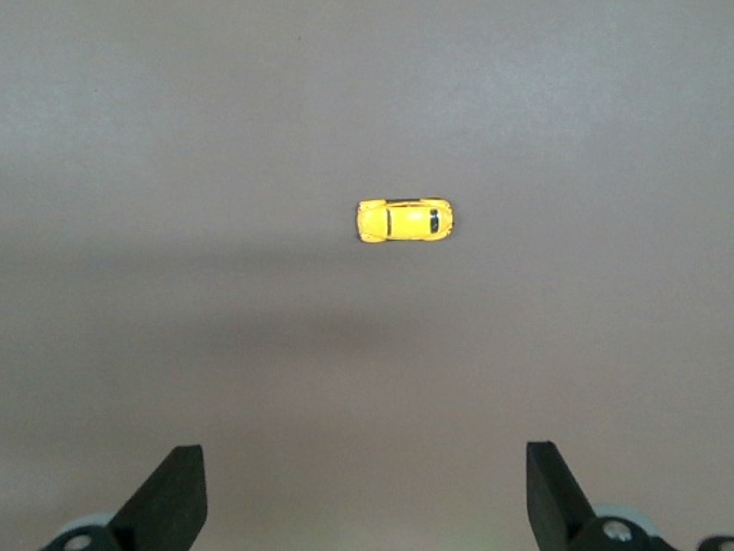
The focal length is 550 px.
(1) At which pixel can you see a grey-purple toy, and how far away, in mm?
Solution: This image doesn't seem to have a grey-purple toy in it.
